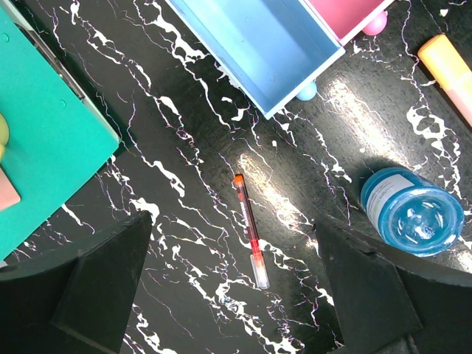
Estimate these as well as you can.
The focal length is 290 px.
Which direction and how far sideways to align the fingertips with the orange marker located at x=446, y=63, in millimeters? Right: 183 millimeters
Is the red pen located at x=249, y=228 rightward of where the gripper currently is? Yes
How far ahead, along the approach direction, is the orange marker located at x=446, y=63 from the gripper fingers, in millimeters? 157 millimeters
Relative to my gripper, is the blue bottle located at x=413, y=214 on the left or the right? Right
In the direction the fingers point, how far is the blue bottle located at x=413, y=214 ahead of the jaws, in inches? 2.0 inches
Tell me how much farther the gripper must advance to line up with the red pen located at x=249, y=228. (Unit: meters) 0.089 meters
